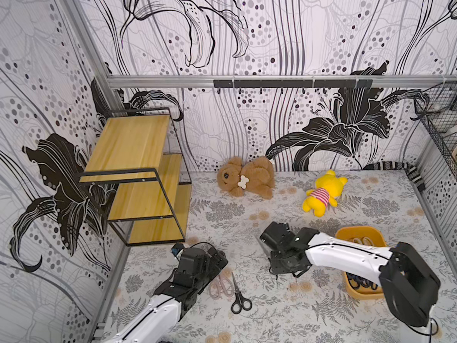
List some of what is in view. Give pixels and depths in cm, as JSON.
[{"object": "brown teddy bear", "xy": [256, 178], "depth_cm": 108.0}, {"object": "wooden tiered shelf", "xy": [141, 153], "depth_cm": 80.8}, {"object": "yellow plush bear", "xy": [329, 187], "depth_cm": 109.3}]
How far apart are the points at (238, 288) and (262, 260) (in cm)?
12.9
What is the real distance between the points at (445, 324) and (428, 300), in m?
0.445
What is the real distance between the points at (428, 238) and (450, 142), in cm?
36.7
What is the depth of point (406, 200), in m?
1.143
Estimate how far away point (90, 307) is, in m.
0.905
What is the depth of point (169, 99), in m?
1.000
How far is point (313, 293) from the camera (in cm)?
89.6
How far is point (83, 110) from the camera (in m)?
0.848
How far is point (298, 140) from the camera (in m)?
1.158
